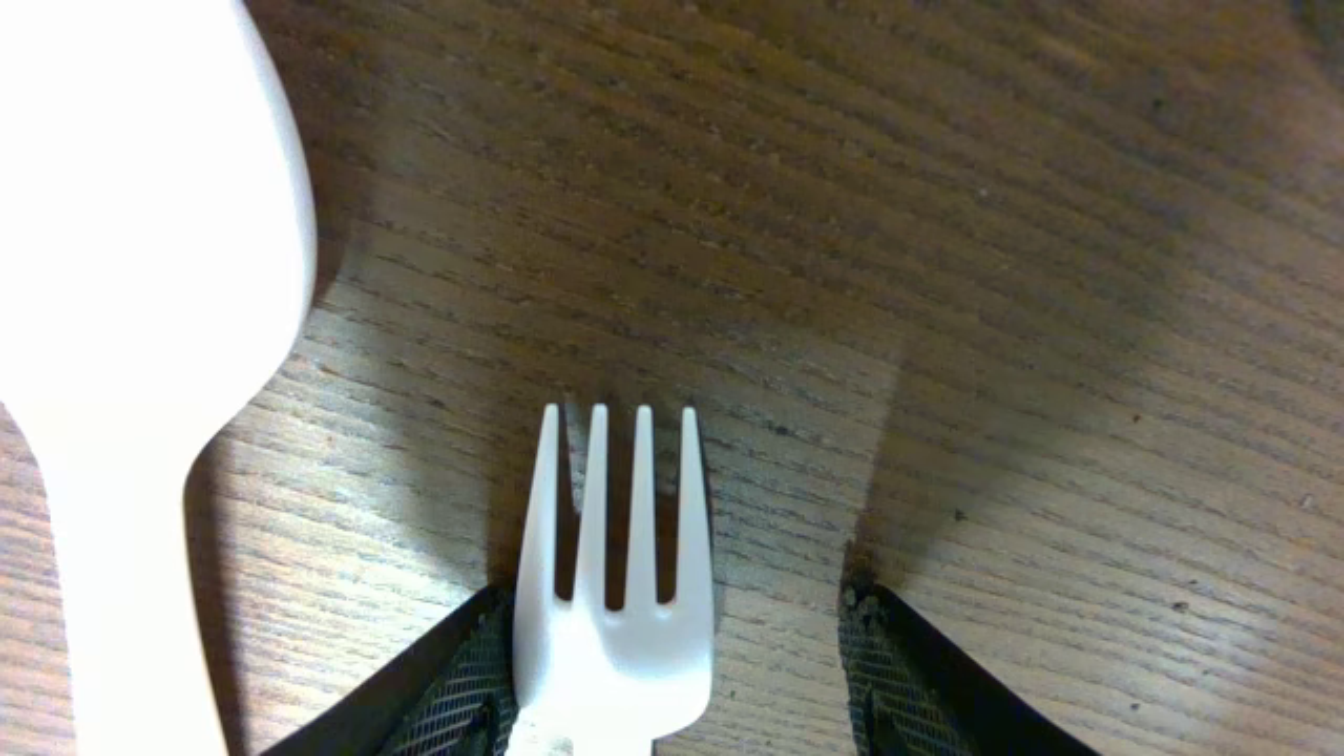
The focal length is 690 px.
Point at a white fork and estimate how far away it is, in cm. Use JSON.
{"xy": [614, 668], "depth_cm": 8.6}
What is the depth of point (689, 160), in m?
0.065
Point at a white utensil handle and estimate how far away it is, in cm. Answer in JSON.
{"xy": [141, 689], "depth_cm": 9.6}
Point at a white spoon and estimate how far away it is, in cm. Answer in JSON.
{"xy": [156, 200], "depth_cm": 5.8}
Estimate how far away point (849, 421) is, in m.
0.080
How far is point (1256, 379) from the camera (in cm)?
7.8
